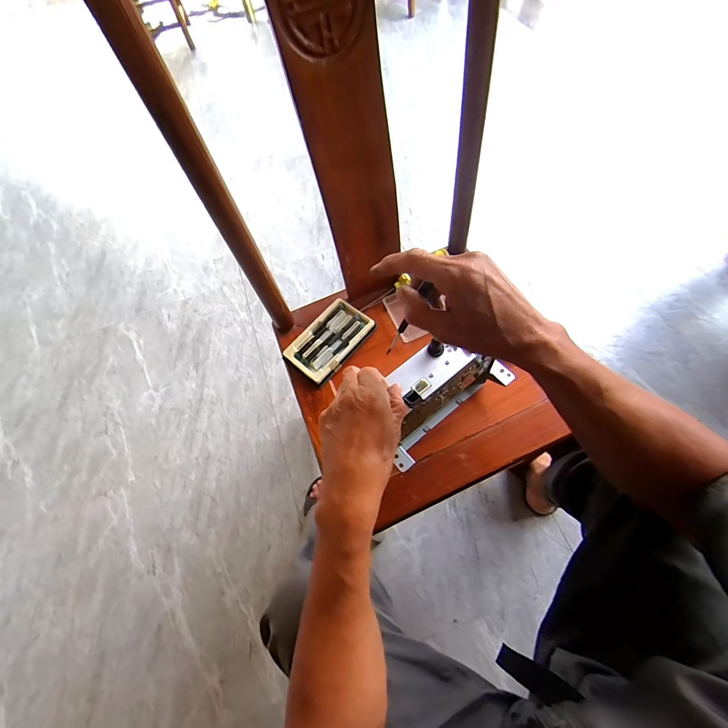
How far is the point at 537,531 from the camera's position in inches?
31.42

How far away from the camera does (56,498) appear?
95.3 cm

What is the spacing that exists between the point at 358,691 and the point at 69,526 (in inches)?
40.45

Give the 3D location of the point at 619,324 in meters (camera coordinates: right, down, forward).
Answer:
(0.752, -0.116, 0.994)

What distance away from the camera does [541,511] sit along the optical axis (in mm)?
779

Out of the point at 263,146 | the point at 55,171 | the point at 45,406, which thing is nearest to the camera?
the point at 45,406

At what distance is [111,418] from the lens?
3.408 ft

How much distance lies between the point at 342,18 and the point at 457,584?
3.245 feet

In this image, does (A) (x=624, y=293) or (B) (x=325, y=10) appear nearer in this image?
(B) (x=325, y=10)

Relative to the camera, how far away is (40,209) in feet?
4.86

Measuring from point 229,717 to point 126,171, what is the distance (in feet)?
6.71

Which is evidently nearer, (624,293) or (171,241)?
(624,293)

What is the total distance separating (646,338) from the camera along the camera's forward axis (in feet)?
3.23

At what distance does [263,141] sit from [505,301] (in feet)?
5.31

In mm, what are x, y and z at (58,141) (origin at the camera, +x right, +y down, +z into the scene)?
(-1667, -1215, 1842)

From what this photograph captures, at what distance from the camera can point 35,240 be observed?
1.40 metres

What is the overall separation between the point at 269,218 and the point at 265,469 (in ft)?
3.11

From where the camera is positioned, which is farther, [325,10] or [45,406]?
[45,406]

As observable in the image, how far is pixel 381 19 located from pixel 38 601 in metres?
2.79

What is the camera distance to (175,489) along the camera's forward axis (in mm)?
928

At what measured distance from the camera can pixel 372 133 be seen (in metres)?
0.43

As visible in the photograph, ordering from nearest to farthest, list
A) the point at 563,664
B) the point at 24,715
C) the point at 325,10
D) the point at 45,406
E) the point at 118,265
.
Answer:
the point at 325,10
the point at 563,664
the point at 24,715
the point at 45,406
the point at 118,265

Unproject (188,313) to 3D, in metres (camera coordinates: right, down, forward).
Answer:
(-0.613, -0.178, 1.180)
